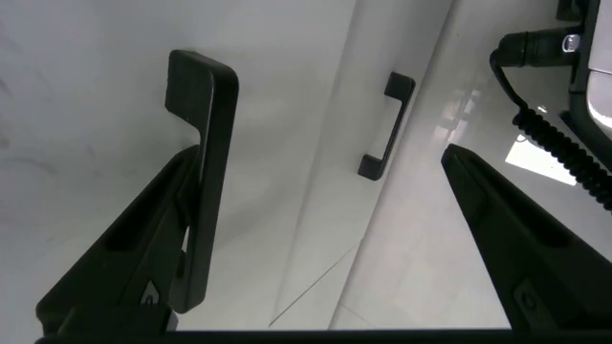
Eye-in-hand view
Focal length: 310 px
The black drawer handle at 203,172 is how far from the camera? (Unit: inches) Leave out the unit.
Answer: 4.0
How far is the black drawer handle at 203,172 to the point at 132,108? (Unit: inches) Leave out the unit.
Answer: 1.1
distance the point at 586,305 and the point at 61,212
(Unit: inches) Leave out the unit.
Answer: 5.3
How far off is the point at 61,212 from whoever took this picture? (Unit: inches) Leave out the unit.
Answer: 3.6
